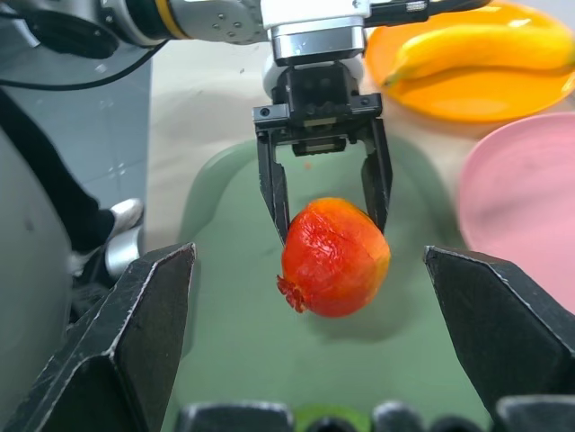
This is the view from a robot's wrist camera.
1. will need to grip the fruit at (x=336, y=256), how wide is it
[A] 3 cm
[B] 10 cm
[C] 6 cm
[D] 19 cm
C
